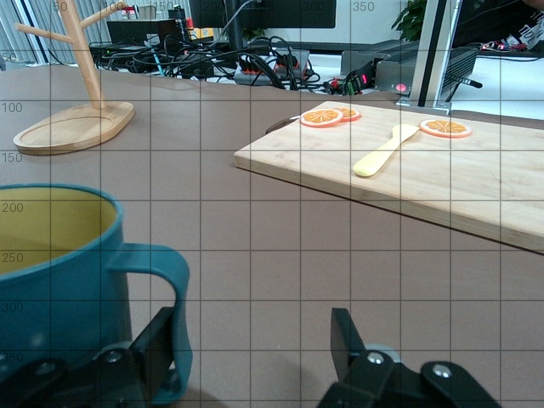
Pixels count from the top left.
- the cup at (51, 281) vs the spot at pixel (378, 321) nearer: The cup at (51, 281)
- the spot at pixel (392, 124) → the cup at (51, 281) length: 418 millimetres
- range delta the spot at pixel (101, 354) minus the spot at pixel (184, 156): -290 millimetres
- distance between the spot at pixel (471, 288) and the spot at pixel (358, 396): 165 millimetres
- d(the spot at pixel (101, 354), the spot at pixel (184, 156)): 316 millimetres
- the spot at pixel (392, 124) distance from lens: 428 millimetres
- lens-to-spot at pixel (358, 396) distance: 87 millimetres
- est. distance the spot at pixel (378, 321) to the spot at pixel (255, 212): 143 millimetres
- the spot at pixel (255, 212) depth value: 297 millimetres
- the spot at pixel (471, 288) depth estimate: 214 millimetres
